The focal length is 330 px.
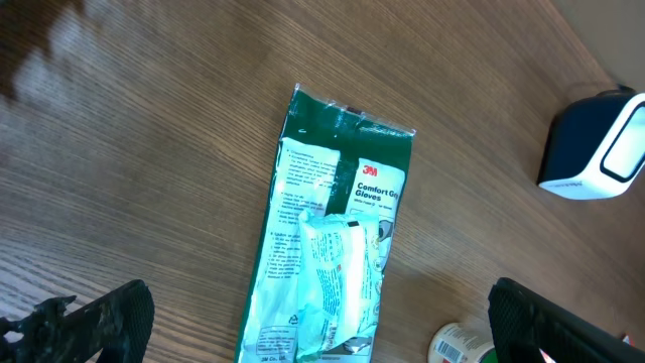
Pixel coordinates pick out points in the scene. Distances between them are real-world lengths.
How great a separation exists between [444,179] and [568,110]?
0.200 metres

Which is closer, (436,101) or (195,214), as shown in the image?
(195,214)

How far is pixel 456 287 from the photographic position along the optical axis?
36.9cm

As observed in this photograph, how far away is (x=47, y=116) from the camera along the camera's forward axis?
0.216 m

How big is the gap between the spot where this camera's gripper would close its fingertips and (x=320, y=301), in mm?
181

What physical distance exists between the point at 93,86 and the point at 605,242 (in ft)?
2.162

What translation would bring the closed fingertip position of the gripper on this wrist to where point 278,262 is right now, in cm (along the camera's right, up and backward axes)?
(-3.5, -3.2, -17.3)

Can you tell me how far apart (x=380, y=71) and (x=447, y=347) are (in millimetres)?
288

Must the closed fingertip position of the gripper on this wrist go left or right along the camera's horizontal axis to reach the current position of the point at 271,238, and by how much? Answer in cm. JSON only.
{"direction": "left", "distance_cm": 4.1}

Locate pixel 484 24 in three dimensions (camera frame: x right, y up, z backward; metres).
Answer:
(0.184, 0.179, -0.369)

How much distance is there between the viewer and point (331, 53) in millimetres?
296

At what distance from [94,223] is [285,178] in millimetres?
141

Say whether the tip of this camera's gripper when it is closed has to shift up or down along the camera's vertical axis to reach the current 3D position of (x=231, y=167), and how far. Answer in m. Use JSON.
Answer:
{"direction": "up", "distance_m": 0.045}

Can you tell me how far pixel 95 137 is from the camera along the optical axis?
227 mm

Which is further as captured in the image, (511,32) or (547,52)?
(547,52)

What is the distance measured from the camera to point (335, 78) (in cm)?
29.9

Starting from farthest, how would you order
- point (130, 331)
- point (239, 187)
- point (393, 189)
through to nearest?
point (393, 189) → point (239, 187) → point (130, 331)

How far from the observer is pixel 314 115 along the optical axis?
0.280 m

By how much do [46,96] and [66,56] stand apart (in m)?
0.029

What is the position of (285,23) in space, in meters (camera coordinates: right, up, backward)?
(-0.032, 0.135, -0.278)

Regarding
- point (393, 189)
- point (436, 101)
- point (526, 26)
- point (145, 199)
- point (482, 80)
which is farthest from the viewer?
point (526, 26)

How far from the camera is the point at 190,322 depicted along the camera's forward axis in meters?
0.257

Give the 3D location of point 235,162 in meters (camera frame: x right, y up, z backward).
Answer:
(-0.071, 0.016, -0.266)

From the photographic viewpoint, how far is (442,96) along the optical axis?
350 mm

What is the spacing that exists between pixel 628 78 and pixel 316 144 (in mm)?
527

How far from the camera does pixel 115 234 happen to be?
23.4 cm

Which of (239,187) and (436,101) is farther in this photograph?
(436,101)
